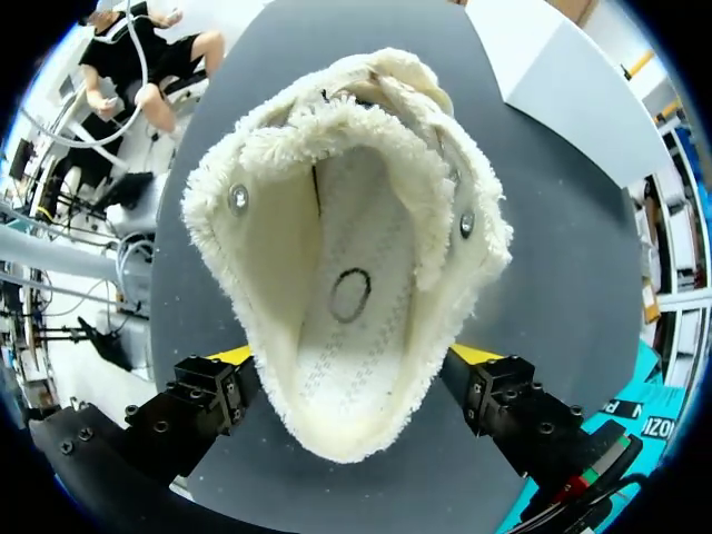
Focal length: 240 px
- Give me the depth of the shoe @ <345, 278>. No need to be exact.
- 14 cm
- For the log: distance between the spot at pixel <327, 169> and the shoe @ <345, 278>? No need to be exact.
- 8 cm
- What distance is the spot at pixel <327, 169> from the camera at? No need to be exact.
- 15 cm
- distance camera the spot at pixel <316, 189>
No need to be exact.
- 15 cm
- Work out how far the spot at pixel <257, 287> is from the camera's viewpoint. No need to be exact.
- 8 cm
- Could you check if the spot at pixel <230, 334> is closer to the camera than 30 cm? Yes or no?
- yes
